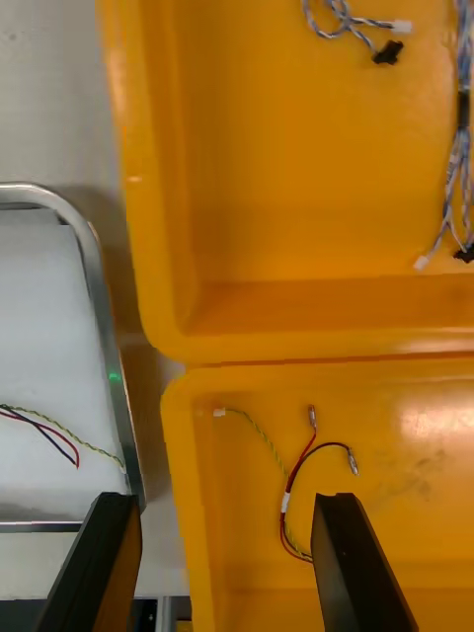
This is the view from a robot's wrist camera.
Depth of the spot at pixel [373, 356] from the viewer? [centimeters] 19.8 cm
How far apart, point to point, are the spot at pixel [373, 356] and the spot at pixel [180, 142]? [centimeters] 15.5 cm
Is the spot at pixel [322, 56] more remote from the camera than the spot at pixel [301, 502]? no
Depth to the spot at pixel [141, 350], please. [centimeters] 27.3 cm
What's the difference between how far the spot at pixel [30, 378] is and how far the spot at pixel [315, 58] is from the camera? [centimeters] 7.4 cm
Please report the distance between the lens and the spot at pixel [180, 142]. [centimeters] 21.5 cm
